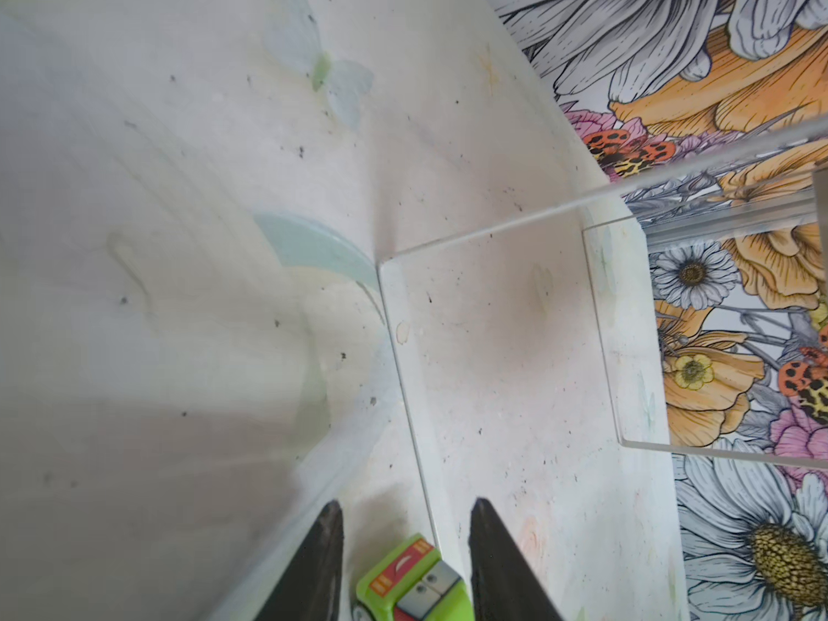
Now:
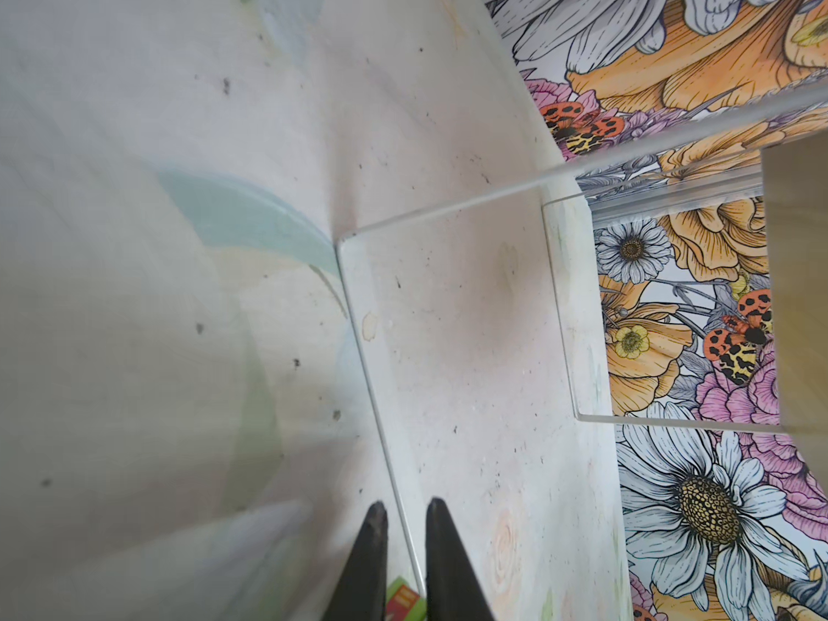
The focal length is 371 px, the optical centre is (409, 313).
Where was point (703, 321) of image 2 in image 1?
[777, 352]
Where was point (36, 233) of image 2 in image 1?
[186, 256]
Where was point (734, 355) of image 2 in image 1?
[816, 391]
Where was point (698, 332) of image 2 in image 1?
[771, 363]
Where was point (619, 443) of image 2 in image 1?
[679, 480]
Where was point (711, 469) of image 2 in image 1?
[791, 518]
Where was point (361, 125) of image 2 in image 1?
[401, 170]
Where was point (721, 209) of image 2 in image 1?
[796, 231]
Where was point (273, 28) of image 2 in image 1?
[335, 105]
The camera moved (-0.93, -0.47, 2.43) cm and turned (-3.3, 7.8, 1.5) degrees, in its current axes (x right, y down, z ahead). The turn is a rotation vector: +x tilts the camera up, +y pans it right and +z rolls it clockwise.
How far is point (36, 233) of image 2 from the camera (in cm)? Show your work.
Same point in image 1: (186, 256)
Lens distortion: small
With the camera's turn undone = (186, 256) rotated by (3.3, -7.8, -1.5) degrees = (106, 234)
Shift in x = 106 - 36 = 70 px
Pixels from centre = 106 - 409 = -303 px
Depth = (focal length * move right - pixels from centre * move ahead) / shift = (371 * (-0.93) - (-303) * 2.43) / 70 = (-345.03 - (-736.29)) / 70 = 391.26 / 70 = 5.6 cm
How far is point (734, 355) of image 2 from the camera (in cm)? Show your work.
Same point in image 1: (816, 391)
Lens distortion: small
With the camera's turn undone = (816, 391) rotated by (3.3, -7.8, -1.5) degrees = (717, 352)
Shift in x = 717 - 734 = -17 px
Pixels from centre = 717 - 409 = 308 px
Depth = (focal length * move right - pixels from centre * move ahead) / shift = (371 * (-0.93) - 308 * 2.43) / (-17) = (-345.03 - 748.44) / (-17) = -1093.47 / (-17) = 64.3 cm
